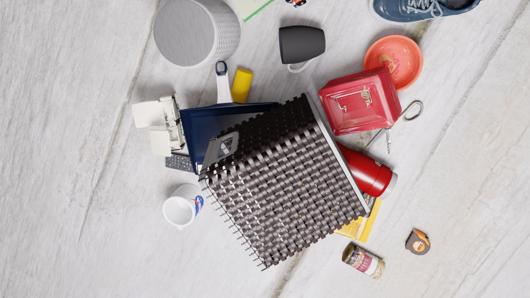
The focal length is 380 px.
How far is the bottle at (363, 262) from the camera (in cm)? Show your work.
Opposite edges: (344, 250), (383, 272)
True size across the view ≈ 12.4 cm
Size in the image = √((383 − 344)² + (272 − 250)²) = 45 px
Distance = focal length × true size ÷ size in the image = 380 × 12.4 ÷ 45 = 104.7 cm
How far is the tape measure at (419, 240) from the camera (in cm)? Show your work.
Opposite edges: (408, 237), (429, 249)
True size across the view ≈ 6.6 cm
Size in the image = √((429 − 408)² + (249 − 237)²) = 24 px
Distance = focal length × true size ÷ size in the image = 380 × 6.6 ÷ 24 = 104.5 cm
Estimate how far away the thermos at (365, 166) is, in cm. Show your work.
Opposite edges: (335, 142), (396, 174)
True size across the view ≈ 17.4 cm
Size in the image = √((396 − 335)² + (174 − 142)²) = 69 px
Distance = focal length × true size ÷ size in the image = 380 × 17.4 ÷ 69 = 95.8 cm
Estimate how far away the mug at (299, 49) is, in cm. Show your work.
Opposite edges: (298, 25), (298, 72)
True size across the view ≈ 11.1 cm
Size in the image = 72 − 25 = 47 px
Distance = focal length × true size ÷ size in the image = 380 × 11.1 ÷ 47 = 89.7 cm
